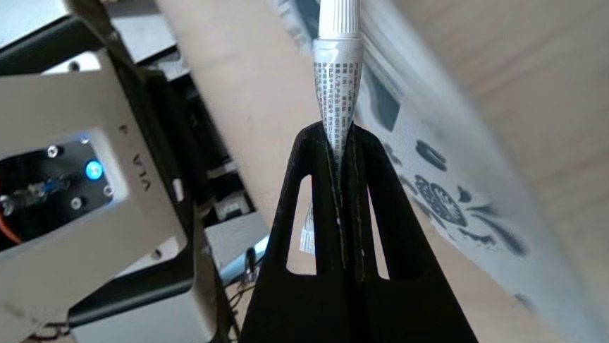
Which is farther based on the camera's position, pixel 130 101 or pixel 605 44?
pixel 130 101

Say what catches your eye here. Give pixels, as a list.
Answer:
- bag (463, 188)

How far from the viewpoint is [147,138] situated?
1.396 ft

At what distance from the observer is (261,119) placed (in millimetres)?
257

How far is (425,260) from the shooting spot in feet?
0.291

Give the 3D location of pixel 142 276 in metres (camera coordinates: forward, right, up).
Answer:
(0.434, -0.155, -0.100)

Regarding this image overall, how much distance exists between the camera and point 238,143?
10.48 inches

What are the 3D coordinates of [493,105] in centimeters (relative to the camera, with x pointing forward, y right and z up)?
(23.1, 9.6, 3.4)

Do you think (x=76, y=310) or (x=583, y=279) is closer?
(x=583, y=279)

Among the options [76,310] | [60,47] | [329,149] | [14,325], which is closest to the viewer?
[329,149]

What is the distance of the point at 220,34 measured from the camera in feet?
0.824

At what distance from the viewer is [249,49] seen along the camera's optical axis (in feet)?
0.816

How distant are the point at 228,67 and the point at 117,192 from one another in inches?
7.14

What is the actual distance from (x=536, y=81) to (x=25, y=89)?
31.3 centimetres

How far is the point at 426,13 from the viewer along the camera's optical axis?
227 millimetres

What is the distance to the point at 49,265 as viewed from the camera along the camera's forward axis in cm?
27.2

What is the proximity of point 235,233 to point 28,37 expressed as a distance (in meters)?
0.502

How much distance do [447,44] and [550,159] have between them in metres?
0.078
